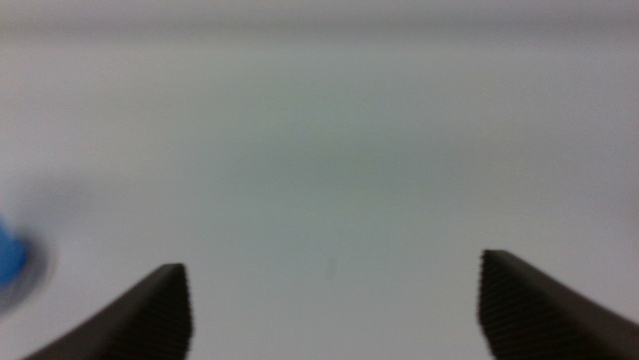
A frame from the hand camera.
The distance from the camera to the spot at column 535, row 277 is 98 mm.
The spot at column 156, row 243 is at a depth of 416 mm.
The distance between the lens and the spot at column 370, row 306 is 365 mm.
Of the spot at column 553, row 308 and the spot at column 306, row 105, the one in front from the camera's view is the spot at column 553, row 308.
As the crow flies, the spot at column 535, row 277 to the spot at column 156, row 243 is 374 mm.
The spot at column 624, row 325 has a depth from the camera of 79 mm.
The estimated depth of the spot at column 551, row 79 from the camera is 564 mm.
